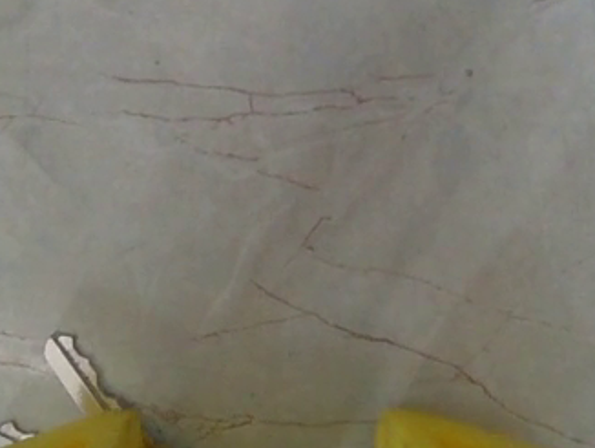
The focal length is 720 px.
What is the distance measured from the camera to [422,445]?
8.1cm

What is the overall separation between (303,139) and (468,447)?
0.040m

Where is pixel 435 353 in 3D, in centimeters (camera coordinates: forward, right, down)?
(9.3, 1.7, 1.6)

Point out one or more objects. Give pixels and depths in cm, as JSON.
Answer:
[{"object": "key", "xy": [79, 375], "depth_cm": 9.8}]

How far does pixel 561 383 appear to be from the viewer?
0.092 metres

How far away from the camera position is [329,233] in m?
0.091

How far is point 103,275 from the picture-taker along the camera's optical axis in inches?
3.73

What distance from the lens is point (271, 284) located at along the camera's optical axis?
9.3cm

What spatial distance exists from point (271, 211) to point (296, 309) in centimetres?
1.3

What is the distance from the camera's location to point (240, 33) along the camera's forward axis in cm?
8.6

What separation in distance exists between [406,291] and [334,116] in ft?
0.077

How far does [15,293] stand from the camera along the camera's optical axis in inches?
3.80

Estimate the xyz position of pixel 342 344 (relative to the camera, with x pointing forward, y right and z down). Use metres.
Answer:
(0.094, 0.006, 0.015)

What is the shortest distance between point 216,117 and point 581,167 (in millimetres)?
44

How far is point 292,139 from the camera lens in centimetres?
8.9
